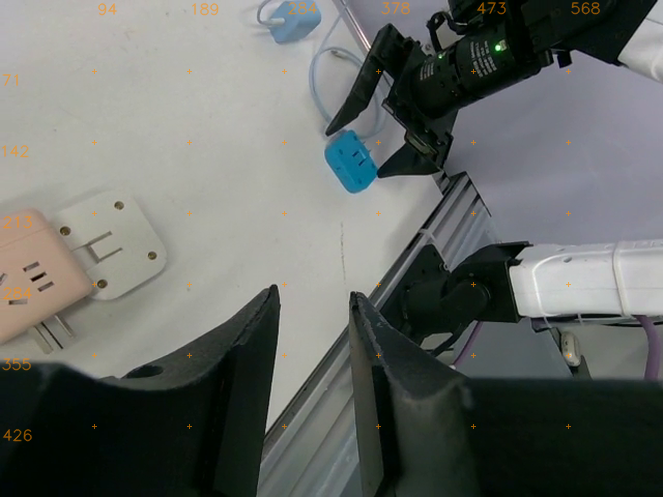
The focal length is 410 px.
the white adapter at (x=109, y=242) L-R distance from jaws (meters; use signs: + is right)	-0.141
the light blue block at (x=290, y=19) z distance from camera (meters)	0.425
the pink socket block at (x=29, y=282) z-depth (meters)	0.212
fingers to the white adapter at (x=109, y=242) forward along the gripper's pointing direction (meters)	0.090
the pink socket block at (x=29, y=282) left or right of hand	left
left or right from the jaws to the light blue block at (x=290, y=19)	left
